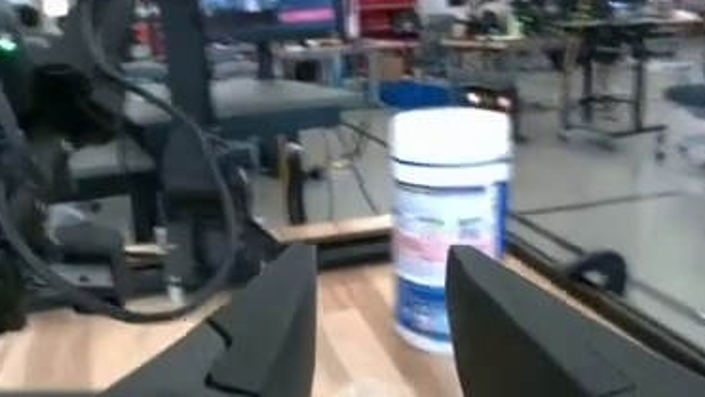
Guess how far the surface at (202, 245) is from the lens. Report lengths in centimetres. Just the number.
73.5
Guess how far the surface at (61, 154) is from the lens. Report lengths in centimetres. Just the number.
40.6
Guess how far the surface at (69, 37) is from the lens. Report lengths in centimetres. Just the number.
44.4
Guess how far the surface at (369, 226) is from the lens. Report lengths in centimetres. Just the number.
87.6
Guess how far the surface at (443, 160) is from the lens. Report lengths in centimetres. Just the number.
52.8
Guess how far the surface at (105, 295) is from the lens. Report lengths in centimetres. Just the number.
34.2
